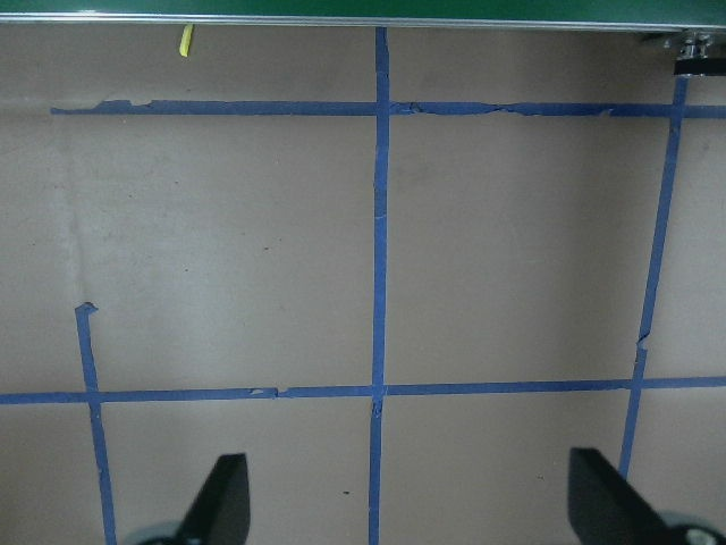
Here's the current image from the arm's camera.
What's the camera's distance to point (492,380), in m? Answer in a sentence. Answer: From where the picture was taken, point (492,380) is about 0.480 m away.
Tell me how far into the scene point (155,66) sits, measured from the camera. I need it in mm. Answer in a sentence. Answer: From where the picture was taken, point (155,66) is about 394 mm away.
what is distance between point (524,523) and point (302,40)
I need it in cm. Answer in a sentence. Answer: Point (524,523) and point (302,40) are 49.0 cm apart.
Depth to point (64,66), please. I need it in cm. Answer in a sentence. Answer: From where the picture was taken, point (64,66) is about 39.0 cm away.
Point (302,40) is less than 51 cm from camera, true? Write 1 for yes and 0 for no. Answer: 1
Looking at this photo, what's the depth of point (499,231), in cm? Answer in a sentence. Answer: Along the camera's viewing axis, point (499,231) is 44.4 cm out.
